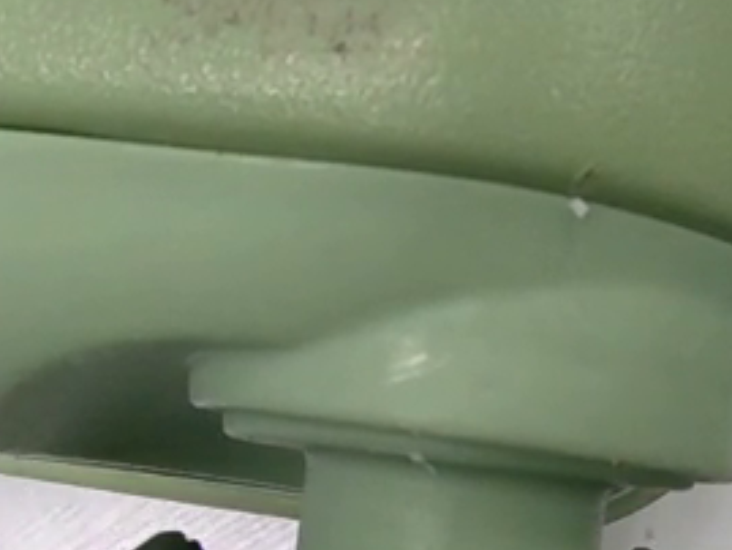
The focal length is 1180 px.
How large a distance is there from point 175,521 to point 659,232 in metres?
0.257

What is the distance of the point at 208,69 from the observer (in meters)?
0.077

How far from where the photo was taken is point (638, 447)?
0.082 m

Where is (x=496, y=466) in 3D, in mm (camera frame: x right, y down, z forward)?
(10, 14, 84)

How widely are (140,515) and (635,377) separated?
0.259m

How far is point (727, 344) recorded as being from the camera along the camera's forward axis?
85 mm

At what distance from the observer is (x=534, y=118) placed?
0.077 metres

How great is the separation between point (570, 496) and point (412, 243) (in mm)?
25

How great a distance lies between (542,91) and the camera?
0.077 m

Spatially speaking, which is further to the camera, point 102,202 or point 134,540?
point 134,540

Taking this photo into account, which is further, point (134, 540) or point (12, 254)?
point (134, 540)

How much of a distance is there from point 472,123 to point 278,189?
13 mm

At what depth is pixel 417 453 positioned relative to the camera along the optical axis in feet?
0.272

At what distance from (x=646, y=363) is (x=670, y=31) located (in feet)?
0.073

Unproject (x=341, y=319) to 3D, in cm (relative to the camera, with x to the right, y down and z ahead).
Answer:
(-0.2, 0.3, 8.1)

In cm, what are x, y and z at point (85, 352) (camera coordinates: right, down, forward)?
(-2.0, 0.6, 8.6)

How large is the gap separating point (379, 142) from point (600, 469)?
0.028m

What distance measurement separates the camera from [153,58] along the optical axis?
0.253 feet

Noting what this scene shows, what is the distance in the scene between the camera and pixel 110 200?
80 mm

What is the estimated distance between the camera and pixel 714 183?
80 mm
